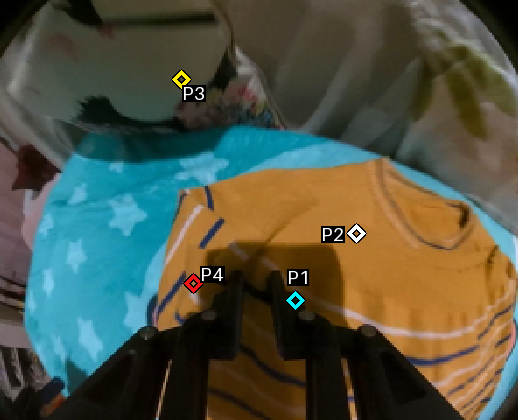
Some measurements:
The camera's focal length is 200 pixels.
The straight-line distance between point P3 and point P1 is 18 centimeters.
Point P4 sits 12 centimeters from the camera.
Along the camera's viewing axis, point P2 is 14 centimeters out.
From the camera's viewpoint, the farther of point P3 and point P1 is point P3.
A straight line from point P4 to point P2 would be 13 centimeters long.
